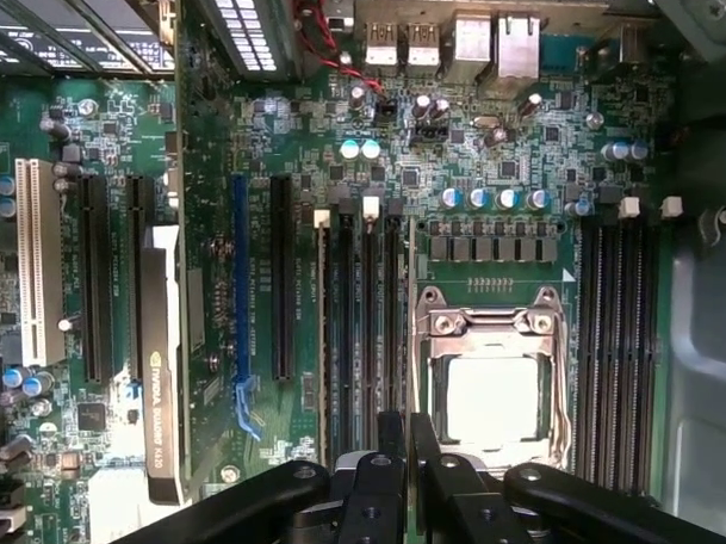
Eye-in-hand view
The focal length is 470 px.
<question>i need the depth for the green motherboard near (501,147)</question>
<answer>It's about 0.217 m away.</answer>
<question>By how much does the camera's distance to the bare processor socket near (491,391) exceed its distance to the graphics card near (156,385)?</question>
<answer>About 0.070 m.</answer>
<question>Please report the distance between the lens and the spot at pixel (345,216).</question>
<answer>Somewhere near 0.195 m.</answer>
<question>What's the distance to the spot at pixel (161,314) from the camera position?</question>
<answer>It's about 0.143 m away.</answer>
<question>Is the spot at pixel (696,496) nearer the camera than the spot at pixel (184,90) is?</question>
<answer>nope</answer>
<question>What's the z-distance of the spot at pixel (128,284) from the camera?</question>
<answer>0.205 m or so.</answer>
